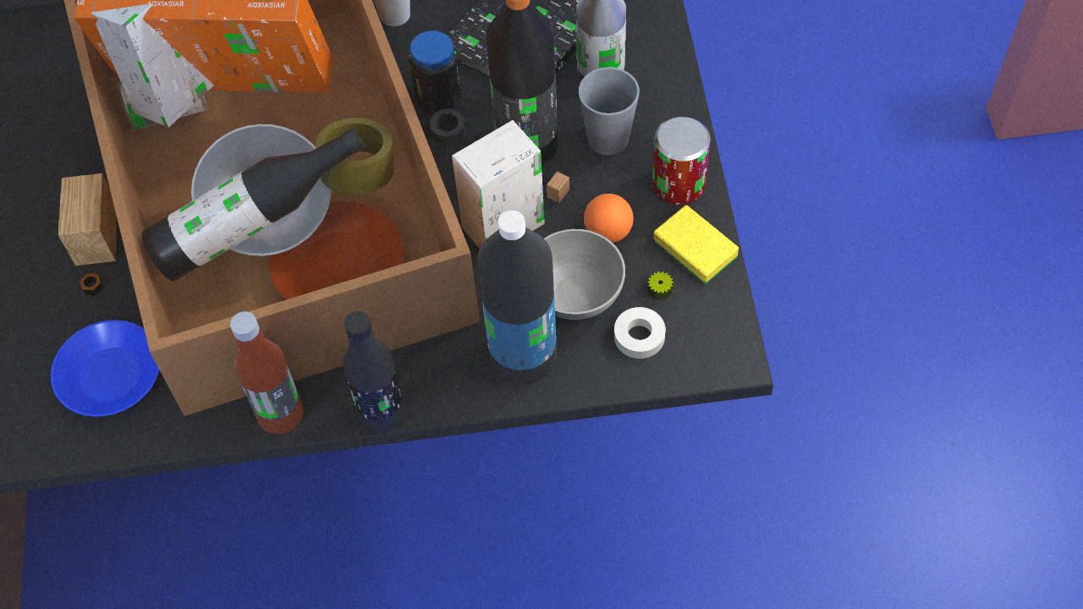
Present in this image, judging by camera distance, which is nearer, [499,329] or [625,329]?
[499,329]

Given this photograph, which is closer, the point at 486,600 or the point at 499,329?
the point at 499,329

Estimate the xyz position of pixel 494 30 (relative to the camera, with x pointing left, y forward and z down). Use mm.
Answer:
(60, 1878, -350)

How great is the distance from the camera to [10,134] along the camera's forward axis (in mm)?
2138

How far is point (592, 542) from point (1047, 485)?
2.693 feet

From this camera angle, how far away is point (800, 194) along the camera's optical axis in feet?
9.779

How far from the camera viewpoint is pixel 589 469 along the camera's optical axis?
268.5 centimetres

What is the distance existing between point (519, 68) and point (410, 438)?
19.46 inches

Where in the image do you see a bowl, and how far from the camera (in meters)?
[585,273], 1.980 meters

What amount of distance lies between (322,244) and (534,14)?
434 mm

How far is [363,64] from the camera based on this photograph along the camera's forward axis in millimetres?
2180

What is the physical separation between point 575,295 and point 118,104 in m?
0.747

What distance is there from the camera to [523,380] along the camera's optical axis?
1.891 m

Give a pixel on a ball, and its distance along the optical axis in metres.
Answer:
(609,216), 1.956 metres

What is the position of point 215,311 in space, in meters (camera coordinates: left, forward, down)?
(0.435, 1.969, 0.010)

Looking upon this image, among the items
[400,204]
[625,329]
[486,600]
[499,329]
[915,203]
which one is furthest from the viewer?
[915,203]

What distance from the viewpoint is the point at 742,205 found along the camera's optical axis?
2.971 metres

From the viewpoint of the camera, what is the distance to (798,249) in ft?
9.562

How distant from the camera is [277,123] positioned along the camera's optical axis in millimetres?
2128
